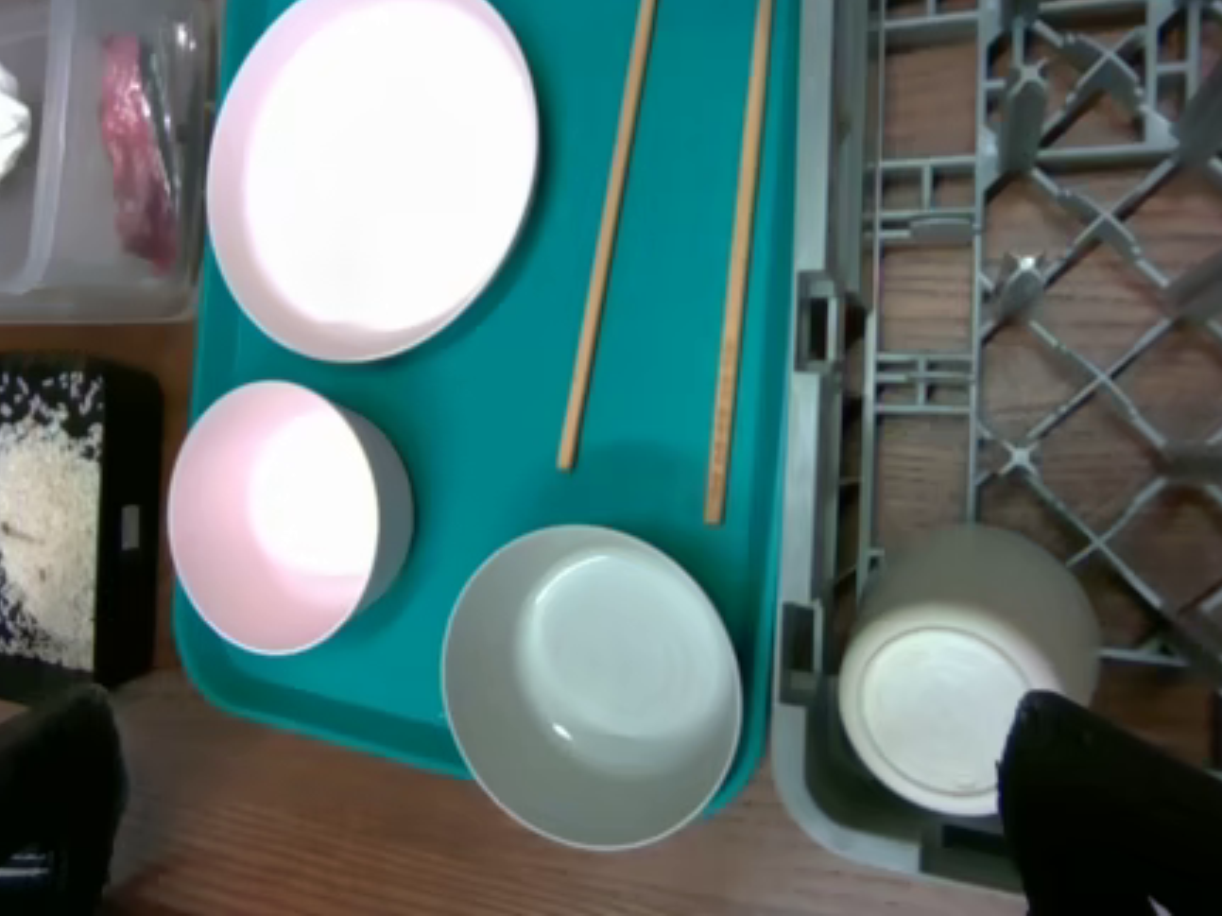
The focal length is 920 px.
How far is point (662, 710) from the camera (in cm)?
37.1
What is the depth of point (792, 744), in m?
0.259
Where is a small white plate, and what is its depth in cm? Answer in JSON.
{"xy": [375, 126], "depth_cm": 44.2}
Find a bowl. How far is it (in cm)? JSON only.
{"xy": [293, 509], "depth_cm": 45.1}
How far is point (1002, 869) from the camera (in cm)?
23.9
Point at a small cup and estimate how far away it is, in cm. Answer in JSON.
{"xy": [979, 633], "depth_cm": 22.6}
